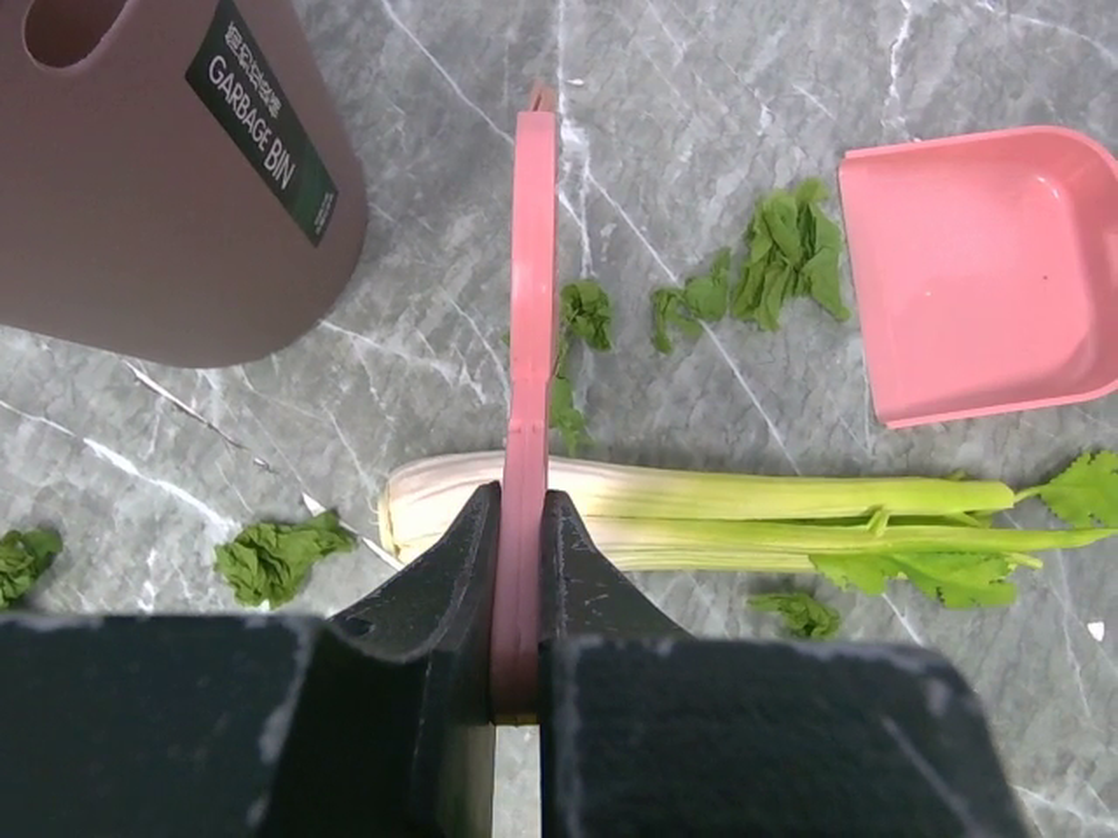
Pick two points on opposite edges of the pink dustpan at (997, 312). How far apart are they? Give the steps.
Actual size ≈ 14.9 cm
Edge pixels: (972, 134), (1011, 409)
Size in pixels = √((1011 − 972)² + (409 − 134)²) = 278 px
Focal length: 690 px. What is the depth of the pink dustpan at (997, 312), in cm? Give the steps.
Distance = focal length × actual size / size in pixels = 690 × 14.9 / 278 = 37.0 cm
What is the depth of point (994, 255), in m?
0.356
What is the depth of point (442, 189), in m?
0.355
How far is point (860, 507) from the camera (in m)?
0.311
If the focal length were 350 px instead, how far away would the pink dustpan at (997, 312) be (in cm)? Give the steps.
Distance = focal length × actual size / size in pixels = 350 × 14.9 / 278 = 18.8 cm
